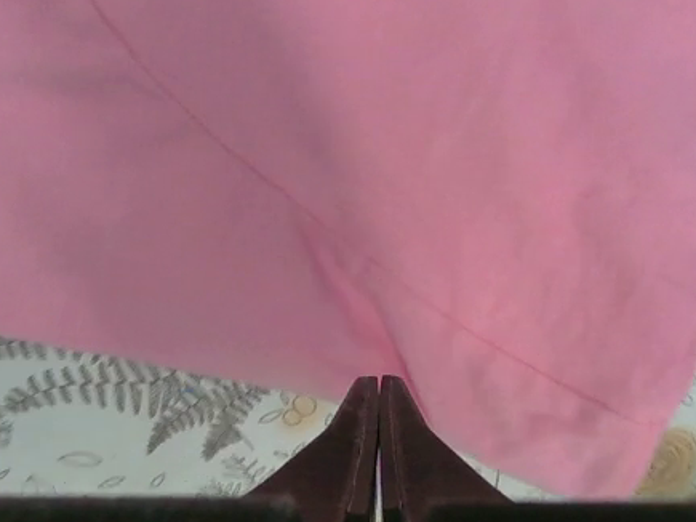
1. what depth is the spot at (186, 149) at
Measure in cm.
18.4 centimetres.
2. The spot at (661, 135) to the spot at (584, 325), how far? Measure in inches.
2.7 inches.
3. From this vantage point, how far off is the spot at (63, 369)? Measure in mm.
198 millimetres.
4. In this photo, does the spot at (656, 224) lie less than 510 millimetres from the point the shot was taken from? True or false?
True.
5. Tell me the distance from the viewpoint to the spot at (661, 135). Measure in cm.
20.8 centimetres.
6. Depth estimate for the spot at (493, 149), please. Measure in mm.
199 millimetres.
